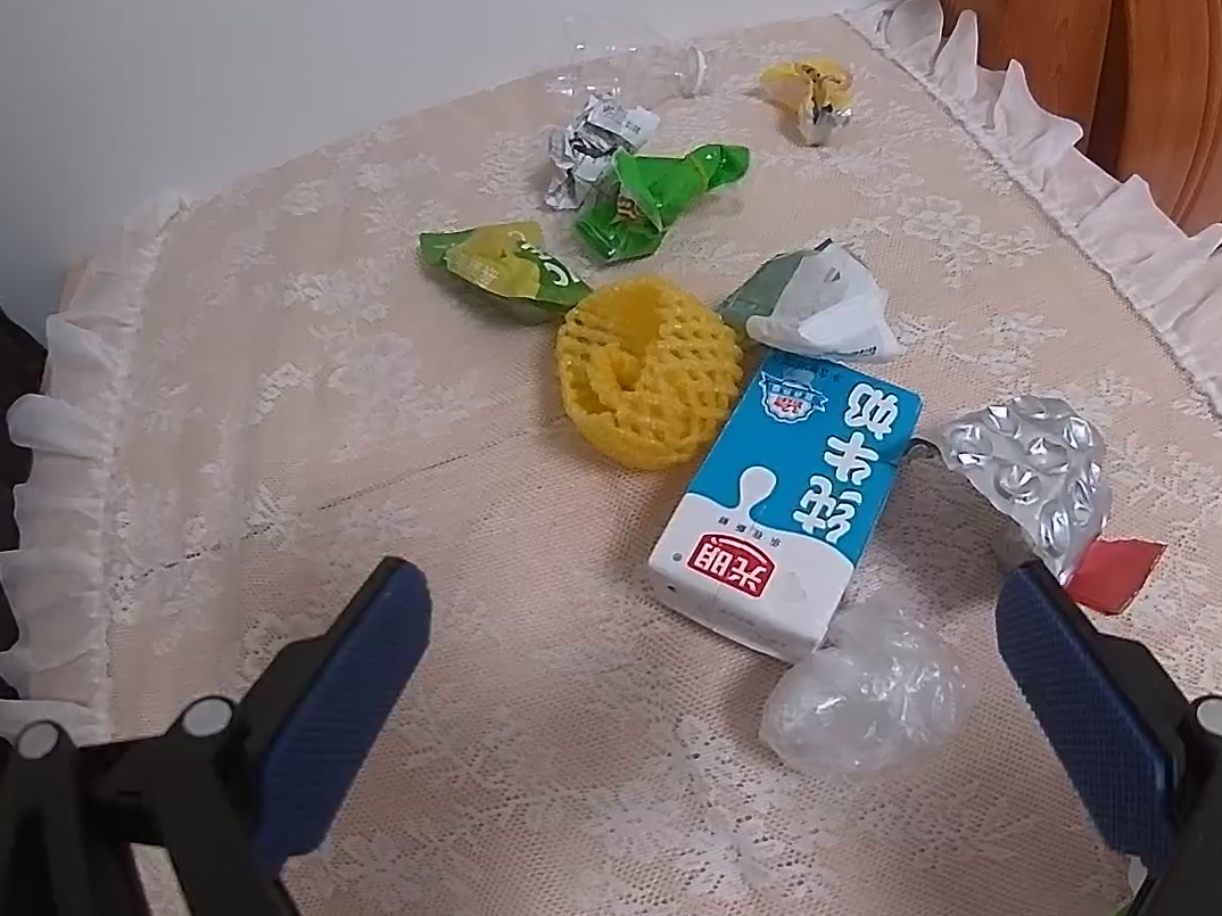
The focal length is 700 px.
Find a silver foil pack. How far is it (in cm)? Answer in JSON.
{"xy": [1031, 455], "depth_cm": 22.5}
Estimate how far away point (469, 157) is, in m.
0.414
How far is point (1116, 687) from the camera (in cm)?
7.3
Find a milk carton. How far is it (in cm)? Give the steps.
Position in the image: (766, 537)
Edges: (705, 460), (868, 538)
Size in the image = √((868 − 705)² + (538 − 460)²) = 181 px
Real size ≈ 6.3 cm
Distance = focal length × real size ÷ size in the image = 700 × 6.3 ÷ 181 = 24.4 cm
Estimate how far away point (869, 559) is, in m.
0.264
